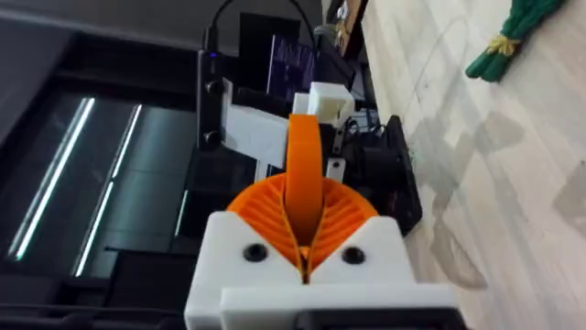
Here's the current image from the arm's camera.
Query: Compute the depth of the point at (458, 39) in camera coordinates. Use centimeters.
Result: Around 41.6 centimeters.
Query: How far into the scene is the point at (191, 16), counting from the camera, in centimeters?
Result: Around 278.3 centimeters.
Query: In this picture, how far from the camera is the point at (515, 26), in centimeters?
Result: Around 29.3 centimeters.
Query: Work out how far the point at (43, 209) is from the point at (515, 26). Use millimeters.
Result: Around 3103 millimeters.
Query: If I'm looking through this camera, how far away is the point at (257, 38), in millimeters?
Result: Around 1934 millimeters.
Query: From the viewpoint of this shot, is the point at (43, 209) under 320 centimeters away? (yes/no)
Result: Yes.
